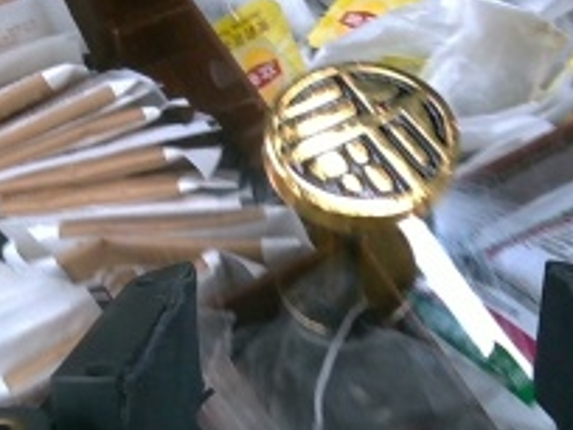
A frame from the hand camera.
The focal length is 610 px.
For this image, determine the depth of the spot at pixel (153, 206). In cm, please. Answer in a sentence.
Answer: In this image, the depth of the spot at pixel (153, 206) is roughly 14.0 cm.
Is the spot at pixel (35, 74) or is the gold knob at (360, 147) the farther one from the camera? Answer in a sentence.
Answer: Between the gold knob at (360, 147) and the spot at pixel (35, 74), the one that lies farther from the camera is the spot at pixel (35, 74).
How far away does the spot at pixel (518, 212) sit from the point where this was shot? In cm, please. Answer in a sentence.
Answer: The distance between the lens and the spot at pixel (518, 212) is 15.8 cm.
